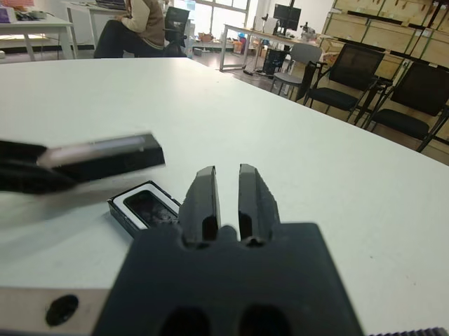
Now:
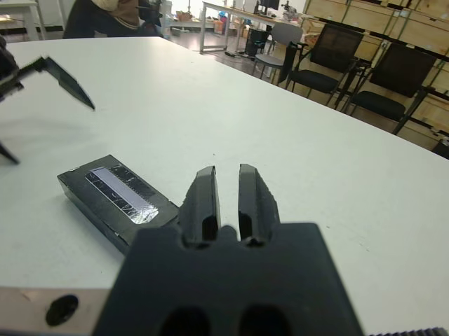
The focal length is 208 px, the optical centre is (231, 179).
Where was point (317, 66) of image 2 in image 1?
[336, 84]
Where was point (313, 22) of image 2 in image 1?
[332, 42]
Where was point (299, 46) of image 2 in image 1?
[318, 65]
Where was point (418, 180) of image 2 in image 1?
out of view
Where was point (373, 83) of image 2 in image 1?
[394, 101]
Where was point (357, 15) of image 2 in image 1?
[377, 35]
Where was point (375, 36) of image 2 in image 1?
[396, 55]
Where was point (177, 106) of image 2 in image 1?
[201, 123]
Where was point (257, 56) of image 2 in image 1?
[275, 74]
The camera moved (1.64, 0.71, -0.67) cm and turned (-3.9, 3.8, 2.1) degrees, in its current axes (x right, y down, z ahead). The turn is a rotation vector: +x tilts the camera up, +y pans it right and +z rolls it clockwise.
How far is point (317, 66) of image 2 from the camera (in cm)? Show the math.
In image 1: (336, 84)
Lens distortion: small
Corrected for the turn = (336, 84) rotated by (3.9, -3.8, -2.1) degrees = (319, 66)
Parallax in x = 319 − 317 = 2 px, too small to triangulate
Depth ≈ 291.7 cm
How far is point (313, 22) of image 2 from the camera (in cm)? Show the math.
In image 1: (332, 42)
Lens distortion: small
Corrected for the turn = (332, 42) rotated by (3.9, -3.8, -2.1) degrees = (315, 22)
Parallax in x = 315 − 313 = 2 px, too small to triangulate
Depth ≈ 331.0 cm
